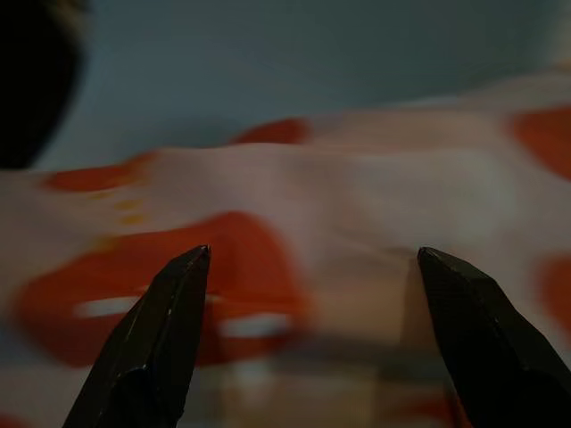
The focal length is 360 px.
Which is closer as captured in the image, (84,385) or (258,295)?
(84,385)

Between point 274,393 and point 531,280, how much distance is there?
8.5 cm

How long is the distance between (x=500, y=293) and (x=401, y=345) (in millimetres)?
33

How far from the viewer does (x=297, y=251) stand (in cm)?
11.6

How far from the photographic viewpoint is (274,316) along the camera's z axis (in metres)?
0.108

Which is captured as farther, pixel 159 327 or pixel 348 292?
pixel 348 292

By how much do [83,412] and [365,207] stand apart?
9.1cm

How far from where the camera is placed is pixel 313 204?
0.121m

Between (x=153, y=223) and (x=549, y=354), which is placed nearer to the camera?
(x=549, y=354)

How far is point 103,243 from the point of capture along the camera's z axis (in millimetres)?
121

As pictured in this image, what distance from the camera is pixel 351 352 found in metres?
0.103

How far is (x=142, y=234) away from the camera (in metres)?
0.124

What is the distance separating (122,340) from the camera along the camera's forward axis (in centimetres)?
7.2

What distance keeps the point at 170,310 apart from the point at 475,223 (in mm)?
95

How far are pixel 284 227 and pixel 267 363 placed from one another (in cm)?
4.2

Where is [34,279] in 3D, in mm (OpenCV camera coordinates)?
(-77, 21, 110)

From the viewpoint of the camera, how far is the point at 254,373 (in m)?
0.110

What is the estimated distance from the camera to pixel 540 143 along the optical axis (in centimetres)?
12.3

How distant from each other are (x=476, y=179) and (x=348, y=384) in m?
0.077

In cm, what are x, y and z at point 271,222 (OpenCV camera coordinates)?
(-0.5, 0.4, 12.1)

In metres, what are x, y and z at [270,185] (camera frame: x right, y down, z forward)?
(-0.005, -0.009, 0.127)
